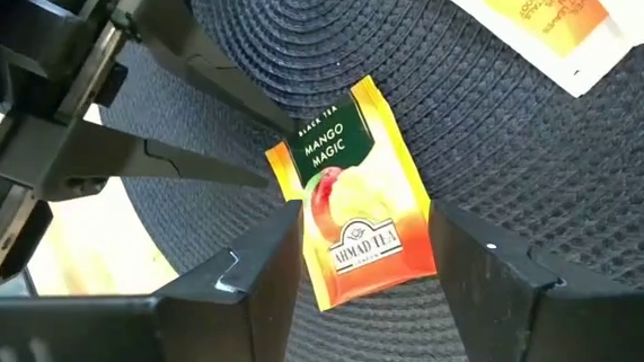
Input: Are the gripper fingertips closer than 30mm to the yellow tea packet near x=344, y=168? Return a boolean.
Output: False
